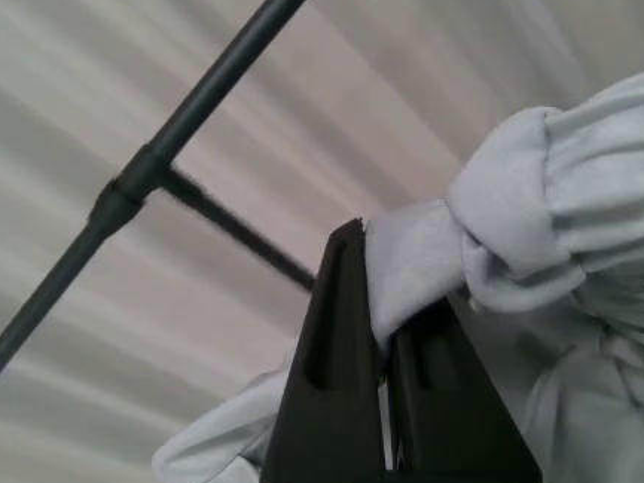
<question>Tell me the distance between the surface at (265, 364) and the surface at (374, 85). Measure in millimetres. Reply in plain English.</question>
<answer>Best guess: 771 mm.</answer>
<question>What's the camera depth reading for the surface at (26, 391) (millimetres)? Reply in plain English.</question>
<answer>I'd estimate 1119 mm.</answer>
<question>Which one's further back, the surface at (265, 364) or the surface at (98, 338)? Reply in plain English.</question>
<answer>The surface at (265, 364) is the more distant one.</answer>
